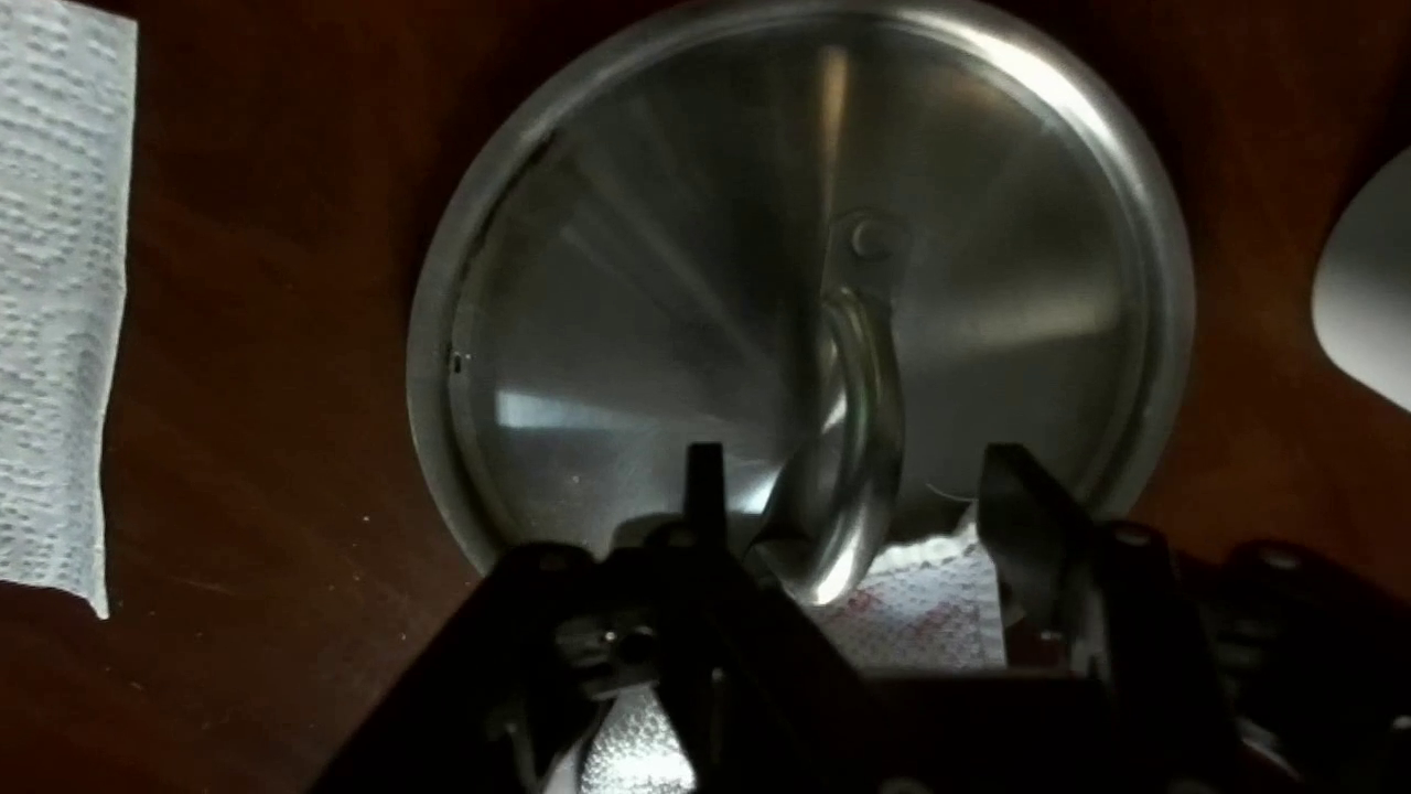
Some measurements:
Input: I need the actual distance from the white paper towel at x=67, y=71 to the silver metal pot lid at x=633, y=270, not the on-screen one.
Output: ~12 cm
